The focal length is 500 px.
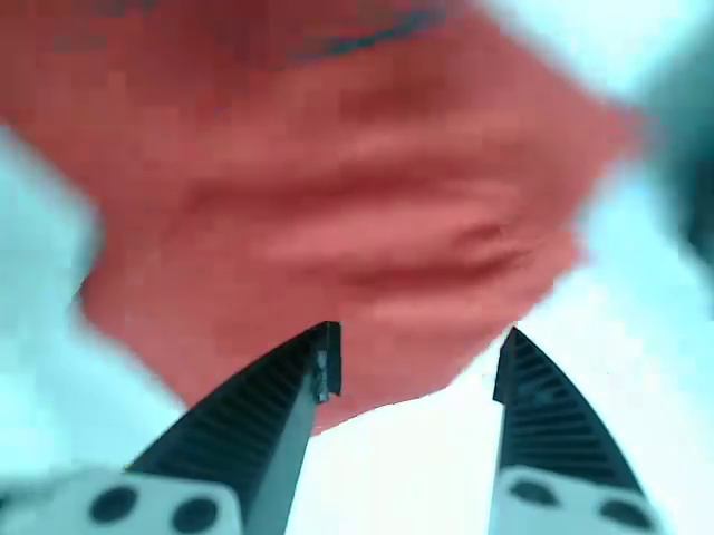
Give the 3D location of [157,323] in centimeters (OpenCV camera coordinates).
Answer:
(-8.3, 2.2, 19.8)

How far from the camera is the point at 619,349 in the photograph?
20.3 centimetres

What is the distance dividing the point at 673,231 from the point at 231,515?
179mm

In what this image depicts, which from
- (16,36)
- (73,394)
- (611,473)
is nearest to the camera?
(611,473)

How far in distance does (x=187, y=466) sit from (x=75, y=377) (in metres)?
0.156

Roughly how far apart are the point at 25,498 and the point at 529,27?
0.287 metres

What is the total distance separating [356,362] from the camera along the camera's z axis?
0.205 meters

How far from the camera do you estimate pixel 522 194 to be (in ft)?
0.586

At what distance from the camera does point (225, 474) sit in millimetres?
81

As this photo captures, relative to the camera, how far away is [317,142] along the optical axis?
6.77 inches

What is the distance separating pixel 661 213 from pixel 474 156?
71 millimetres

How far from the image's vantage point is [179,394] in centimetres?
21.1

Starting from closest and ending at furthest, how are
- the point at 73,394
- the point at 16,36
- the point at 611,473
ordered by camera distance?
the point at 611,473 < the point at 16,36 < the point at 73,394

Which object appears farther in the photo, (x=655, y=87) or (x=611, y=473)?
(x=655, y=87)

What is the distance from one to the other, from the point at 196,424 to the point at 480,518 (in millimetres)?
191

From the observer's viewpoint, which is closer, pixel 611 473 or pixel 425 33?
pixel 611 473

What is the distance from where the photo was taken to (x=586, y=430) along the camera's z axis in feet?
0.297

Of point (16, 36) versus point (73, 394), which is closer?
point (16, 36)

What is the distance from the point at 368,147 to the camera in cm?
17.3

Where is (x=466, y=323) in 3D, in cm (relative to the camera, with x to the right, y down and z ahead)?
(3.9, 2.2, 19.8)

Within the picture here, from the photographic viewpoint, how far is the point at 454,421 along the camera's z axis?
0.216 meters

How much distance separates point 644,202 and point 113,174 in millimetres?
188

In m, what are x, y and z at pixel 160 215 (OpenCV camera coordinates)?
(-0.075, -0.019, 0.182)
